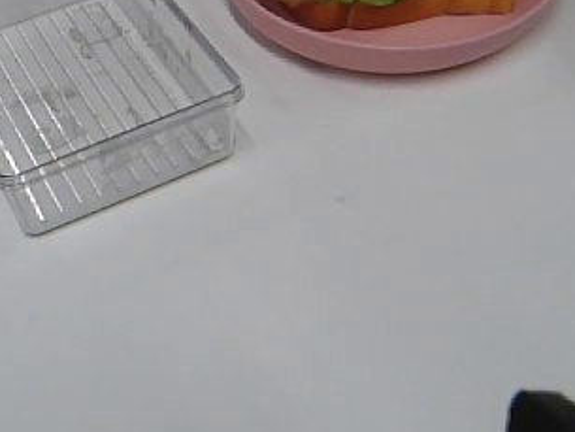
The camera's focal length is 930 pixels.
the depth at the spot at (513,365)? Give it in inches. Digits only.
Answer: 16.5
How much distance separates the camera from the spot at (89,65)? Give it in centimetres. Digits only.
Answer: 55.1
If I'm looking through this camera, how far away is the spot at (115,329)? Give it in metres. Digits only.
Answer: 0.426
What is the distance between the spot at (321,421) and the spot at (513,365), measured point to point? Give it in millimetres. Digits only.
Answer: 89
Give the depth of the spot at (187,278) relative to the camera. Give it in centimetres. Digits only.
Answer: 44.7
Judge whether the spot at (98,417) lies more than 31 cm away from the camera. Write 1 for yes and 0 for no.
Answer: 1
